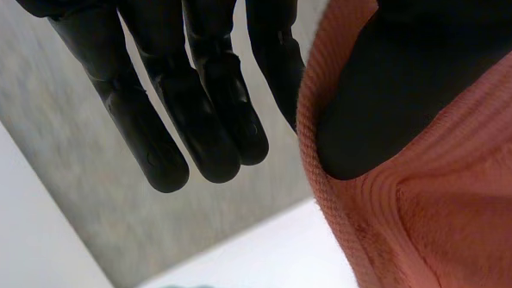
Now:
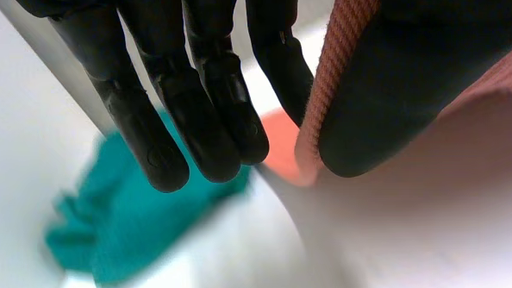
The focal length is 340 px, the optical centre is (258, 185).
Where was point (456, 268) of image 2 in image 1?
out of view
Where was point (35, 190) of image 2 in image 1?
out of view
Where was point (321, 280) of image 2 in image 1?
out of view
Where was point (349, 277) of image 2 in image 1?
out of view
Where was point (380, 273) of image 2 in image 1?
out of view
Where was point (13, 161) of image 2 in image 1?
out of view
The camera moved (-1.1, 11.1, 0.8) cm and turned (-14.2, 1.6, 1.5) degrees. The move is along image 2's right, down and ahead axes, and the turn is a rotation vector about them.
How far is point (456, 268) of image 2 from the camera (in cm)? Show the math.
In image 1: out of view, so can't triangulate
Depth by eye: about 25.4 cm
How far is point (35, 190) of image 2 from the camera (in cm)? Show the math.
In image 1: out of view, so can't triangulate
Depth by eye: about 44.3 cm
